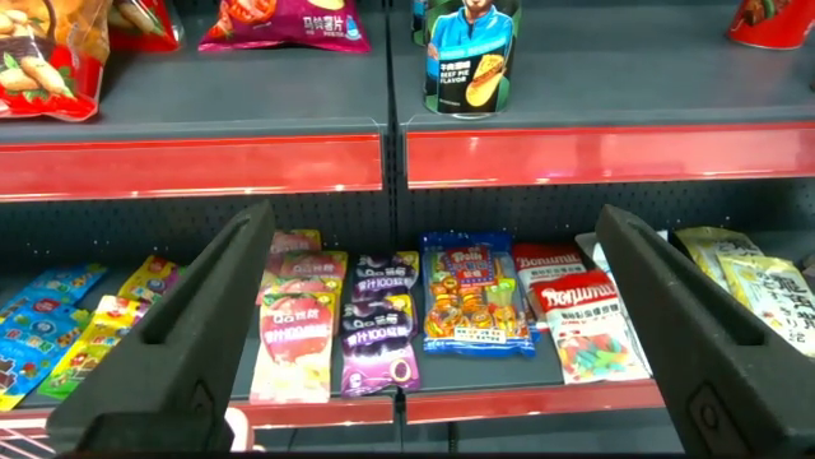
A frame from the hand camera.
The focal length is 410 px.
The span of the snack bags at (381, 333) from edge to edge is 0.118 m.
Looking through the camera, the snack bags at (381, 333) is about 0.627 m away.
